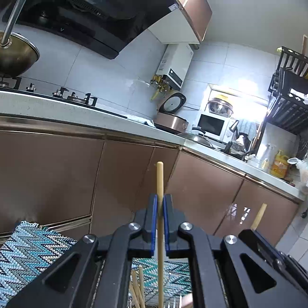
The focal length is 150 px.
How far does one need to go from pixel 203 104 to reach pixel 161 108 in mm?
466

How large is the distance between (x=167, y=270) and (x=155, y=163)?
52.8 centimetres

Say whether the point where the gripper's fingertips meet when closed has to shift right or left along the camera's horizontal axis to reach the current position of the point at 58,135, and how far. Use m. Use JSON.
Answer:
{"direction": "left", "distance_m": 0.249}

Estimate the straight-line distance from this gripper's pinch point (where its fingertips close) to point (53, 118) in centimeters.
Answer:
31.2

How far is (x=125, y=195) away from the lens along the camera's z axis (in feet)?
2.119

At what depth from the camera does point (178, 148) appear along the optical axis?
36.30 inches

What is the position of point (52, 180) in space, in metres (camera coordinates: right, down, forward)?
(-0.287, 0.071, 0.332)

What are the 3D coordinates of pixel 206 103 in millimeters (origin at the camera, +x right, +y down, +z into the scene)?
(564, -550, 1437)

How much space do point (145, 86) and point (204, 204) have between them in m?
1.106

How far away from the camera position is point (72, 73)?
70.6 cm

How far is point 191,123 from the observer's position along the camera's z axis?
148.5 centimetres

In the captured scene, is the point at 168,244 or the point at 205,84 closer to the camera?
the point at 168,244

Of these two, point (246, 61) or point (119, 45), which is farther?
point (246, 61)

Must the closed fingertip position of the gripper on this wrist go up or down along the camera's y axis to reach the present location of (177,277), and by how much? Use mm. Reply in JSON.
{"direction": "down", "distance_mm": 295}

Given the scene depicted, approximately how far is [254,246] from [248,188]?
2.594ft

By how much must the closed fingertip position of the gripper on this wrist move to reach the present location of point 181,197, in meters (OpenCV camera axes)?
(0.175, 0.255, 0.806)

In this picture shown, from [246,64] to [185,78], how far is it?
2.501 feet

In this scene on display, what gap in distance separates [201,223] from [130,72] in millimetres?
1261

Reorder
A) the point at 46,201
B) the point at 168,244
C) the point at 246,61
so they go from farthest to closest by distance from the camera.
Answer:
the point at 246,61 > the point at 46,201 > the point at 168,244

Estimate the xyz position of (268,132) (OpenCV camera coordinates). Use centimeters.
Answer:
(107.4, -21.4, 105.6)

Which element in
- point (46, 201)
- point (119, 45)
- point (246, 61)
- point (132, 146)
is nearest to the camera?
point (46, 201)

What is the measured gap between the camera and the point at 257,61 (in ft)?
3.538

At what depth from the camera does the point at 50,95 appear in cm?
65.4

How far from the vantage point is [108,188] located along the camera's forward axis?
538mm

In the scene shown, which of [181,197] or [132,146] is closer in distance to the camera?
[132,146]

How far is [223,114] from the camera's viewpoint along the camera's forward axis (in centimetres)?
130.8

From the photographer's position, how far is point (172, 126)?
4.291 ft
